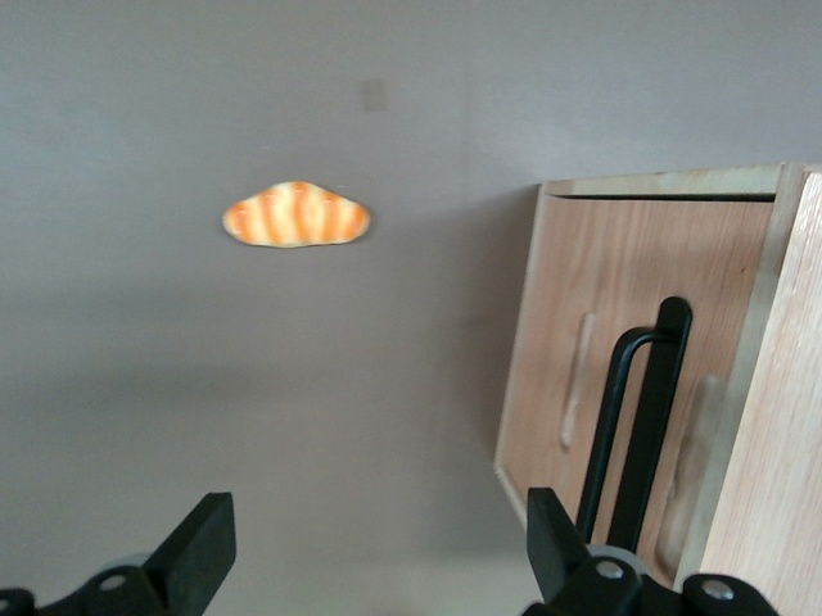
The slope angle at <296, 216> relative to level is 8°.
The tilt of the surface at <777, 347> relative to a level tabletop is 1°.
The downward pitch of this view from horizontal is 76°.
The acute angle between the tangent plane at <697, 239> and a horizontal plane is 90°.
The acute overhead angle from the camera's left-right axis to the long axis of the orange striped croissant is 0°.
